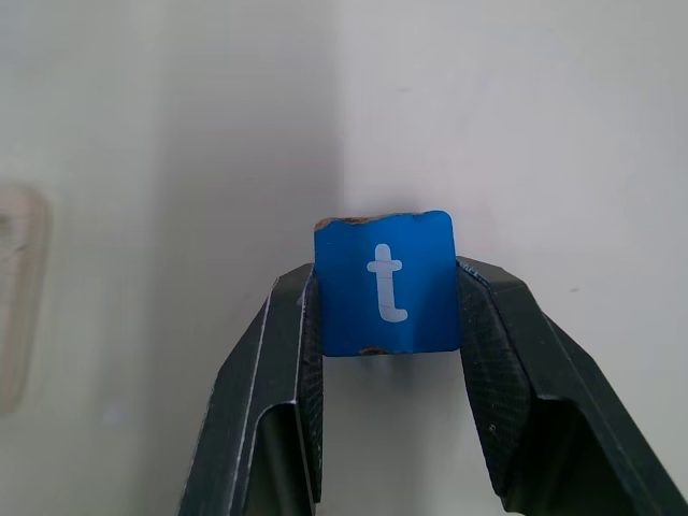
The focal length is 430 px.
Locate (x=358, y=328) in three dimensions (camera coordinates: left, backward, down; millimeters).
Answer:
(-4, -91, 15)

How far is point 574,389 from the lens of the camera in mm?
58

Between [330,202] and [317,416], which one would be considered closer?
[317,416]

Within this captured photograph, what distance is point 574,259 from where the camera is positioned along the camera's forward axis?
108mm

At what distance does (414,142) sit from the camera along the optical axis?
0.117 meters

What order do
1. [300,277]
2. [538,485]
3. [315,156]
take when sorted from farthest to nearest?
[315,156] > [300,277] > [538,485]

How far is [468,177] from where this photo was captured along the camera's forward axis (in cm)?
11.4

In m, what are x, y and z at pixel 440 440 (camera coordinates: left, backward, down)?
(-0.023, -0.096, 0.042)

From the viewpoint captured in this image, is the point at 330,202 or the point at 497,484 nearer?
the point at 497,484

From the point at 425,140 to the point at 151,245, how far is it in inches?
3.15

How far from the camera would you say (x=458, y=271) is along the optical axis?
0.091 m

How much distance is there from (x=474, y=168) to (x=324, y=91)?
48 millimetres

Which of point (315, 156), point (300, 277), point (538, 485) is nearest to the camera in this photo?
point (538, 485)

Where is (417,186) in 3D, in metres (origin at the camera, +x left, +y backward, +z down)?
(-0.021, -0.114, -0.019)

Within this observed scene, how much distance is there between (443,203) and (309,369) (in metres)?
0.064

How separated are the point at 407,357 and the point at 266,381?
50 millimetres

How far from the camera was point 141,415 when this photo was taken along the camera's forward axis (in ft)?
0.340

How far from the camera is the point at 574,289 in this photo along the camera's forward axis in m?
0.106

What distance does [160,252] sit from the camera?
11.3cm

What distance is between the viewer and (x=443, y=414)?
0.098m

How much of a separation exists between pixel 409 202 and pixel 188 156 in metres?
0.063

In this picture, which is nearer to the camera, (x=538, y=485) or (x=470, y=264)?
(x=538, y=485)
